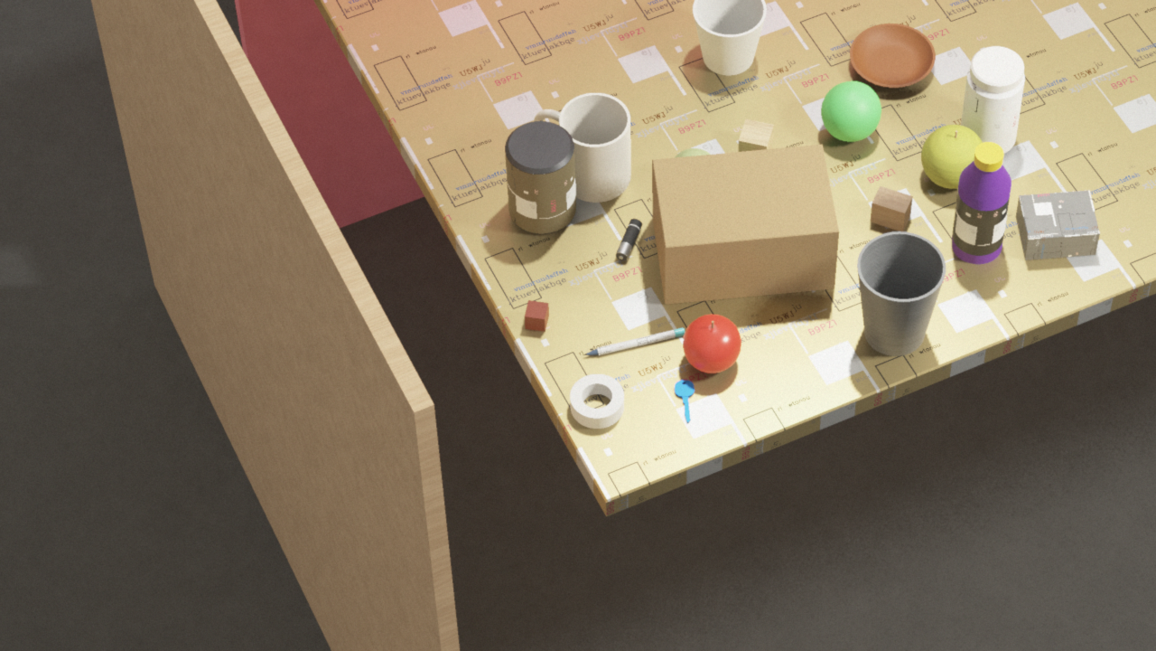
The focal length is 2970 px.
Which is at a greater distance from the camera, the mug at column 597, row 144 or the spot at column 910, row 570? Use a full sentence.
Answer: Of the mug at column 597, row 144 and the spot at column 910, row 570, the more distant from the viewpoint is the spot at column 910, row 570.
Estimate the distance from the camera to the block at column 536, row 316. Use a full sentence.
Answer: The depth of the block at column 536, row 316 is 3.13 m.
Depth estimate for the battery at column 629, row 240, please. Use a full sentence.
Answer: The depth at the battery at column 629, row 240 is 3.20 m.
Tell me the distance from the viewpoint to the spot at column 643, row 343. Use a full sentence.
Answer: The depth at the spot at column 643, row 343 is 3.13 m.
